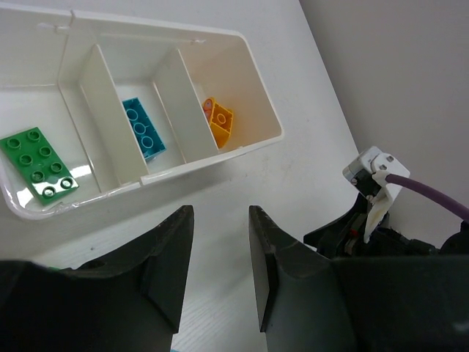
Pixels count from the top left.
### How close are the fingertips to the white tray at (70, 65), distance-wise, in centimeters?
21.8 cm.

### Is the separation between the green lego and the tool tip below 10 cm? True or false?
False.

